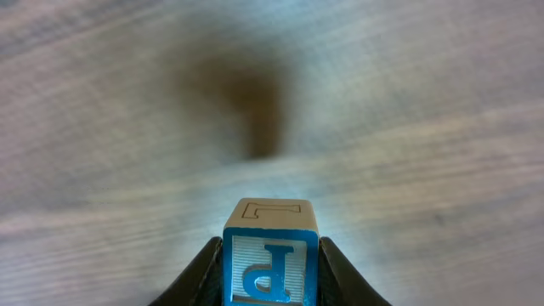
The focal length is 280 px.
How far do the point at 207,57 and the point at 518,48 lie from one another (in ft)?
0.497

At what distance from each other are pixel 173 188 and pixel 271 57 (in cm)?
8.4

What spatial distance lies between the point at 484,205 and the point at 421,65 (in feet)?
0.316

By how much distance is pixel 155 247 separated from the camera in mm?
159

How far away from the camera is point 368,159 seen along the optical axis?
0.149 m

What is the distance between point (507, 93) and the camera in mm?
142

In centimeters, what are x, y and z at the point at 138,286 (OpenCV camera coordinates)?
(-8.0, 8.3, 16.7)

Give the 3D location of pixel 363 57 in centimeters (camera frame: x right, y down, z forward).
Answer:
(4.5, -4.5, 13.1)

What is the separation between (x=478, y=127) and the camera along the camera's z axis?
0.482 feet

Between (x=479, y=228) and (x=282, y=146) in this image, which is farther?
(x=479, y=228)

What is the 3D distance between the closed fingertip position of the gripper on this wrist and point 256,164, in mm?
58

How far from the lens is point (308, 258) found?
3.30 inches

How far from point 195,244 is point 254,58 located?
0.355 ft

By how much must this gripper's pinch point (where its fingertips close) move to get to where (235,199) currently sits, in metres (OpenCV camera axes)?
(-0.018, -0.009, 0.057)

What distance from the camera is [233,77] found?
0.131 m

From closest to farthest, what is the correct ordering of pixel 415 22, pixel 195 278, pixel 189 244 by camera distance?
1. pixel 195 278
2. pixel 415 22
3. pixel 189 244

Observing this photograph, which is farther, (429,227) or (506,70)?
(429,227)

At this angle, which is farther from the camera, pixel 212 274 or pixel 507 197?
pixel 507 197

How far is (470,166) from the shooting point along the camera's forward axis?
0.154 metres

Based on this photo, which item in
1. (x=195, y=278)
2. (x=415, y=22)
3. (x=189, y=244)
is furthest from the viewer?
(x=189, y=244)

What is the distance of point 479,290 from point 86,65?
27.0 centimetres

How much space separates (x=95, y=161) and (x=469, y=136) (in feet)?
0.649

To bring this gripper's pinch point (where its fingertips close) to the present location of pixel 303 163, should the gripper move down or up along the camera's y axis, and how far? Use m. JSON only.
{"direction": "up", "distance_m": 0.029}

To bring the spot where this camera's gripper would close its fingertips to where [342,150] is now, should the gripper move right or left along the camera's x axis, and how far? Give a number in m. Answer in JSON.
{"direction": "right", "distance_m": 0.039}

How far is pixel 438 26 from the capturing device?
129 mm

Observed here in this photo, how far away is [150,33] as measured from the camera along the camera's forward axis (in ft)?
0.401

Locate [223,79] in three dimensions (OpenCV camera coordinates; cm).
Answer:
(-2.2, -3.4, 13.1)
